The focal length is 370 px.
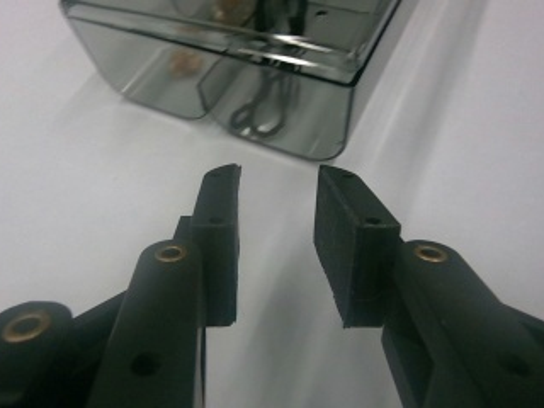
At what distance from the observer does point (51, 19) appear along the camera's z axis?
0.229 m

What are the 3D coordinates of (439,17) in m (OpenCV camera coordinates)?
(0.086, -0.095, 0.193)

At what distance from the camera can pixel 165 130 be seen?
171mm

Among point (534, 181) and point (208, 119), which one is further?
point (208, 119)

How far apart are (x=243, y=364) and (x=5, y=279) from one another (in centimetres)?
10.0

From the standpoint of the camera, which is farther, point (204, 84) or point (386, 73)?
point (386, 73)

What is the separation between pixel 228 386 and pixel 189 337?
6.9 cm

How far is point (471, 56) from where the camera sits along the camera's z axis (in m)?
0.176

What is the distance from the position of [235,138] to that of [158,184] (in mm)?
39

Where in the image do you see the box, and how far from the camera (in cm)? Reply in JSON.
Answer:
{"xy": [233, 68], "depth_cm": 12.7}

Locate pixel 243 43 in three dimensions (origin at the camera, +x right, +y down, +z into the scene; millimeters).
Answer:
(-10, -55, 125)

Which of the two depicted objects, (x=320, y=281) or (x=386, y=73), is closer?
(x=320, y=281)

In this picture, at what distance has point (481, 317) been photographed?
60 millimetres

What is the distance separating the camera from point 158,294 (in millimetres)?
63

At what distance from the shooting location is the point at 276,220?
0.142 meters

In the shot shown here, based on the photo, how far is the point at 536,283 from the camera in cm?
12.2

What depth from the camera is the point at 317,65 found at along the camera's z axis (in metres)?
0.117
